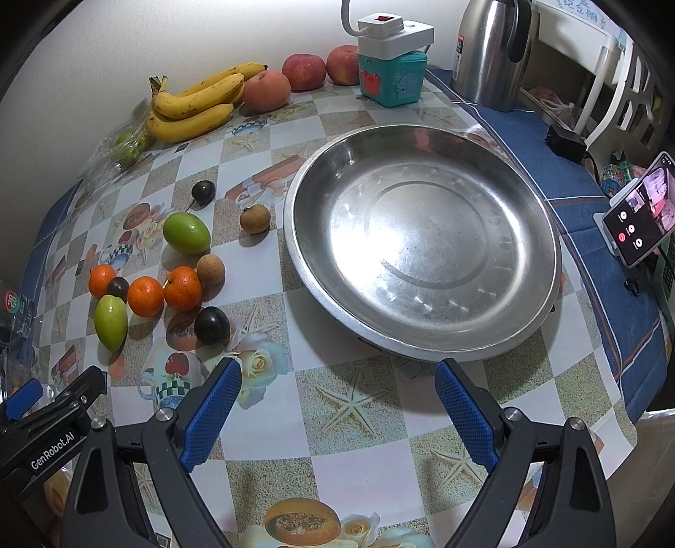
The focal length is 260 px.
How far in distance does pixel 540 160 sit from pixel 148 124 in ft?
2.024

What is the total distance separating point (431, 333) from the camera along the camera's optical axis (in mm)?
172

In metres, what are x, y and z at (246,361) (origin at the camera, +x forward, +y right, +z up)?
(0.178, -0.066, -0.053)

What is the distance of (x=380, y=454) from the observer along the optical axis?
5.74 inches

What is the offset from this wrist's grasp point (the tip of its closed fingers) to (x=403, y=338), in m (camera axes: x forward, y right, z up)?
(0.027, 0.041, 0.006)

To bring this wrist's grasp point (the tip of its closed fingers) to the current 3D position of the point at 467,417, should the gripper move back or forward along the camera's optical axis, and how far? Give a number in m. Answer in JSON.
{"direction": "back", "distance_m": 0.054}

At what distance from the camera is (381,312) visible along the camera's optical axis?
18.3 centimetres

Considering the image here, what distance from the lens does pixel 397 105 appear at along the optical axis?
296mm

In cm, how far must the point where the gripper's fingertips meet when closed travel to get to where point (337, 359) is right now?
4.7

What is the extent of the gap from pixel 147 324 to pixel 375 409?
215 millimetres

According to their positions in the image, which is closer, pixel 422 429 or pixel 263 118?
pixel 422 429

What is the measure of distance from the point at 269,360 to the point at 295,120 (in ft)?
0.990

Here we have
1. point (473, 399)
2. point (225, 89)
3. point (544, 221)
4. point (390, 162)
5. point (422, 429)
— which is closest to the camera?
point (473, 399)

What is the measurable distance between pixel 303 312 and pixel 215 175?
8.10 inches

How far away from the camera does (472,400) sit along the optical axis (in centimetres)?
7.6

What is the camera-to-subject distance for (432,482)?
5.21 inches

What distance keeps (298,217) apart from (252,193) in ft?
0.292

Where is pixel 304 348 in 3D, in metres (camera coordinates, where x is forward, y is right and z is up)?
(0.179, -0.022, -0.041)

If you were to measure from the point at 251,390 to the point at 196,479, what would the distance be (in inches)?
3.80

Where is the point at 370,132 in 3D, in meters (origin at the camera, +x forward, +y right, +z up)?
(0.223, 0.034, 0.158)

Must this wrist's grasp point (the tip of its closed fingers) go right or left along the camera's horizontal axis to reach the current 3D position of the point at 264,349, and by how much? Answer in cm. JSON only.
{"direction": "left", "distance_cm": 5.3}

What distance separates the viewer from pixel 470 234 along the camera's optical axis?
0.205 m

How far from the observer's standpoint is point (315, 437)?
6.07 inches

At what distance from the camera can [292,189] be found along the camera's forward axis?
0.196 m

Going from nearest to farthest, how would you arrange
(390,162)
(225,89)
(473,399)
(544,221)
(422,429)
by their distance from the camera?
(473,399) < (422,429) < (544,221) < (390,162) < (225,89)

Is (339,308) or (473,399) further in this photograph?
(339,308)

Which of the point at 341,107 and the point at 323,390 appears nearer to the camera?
the point at 323,390
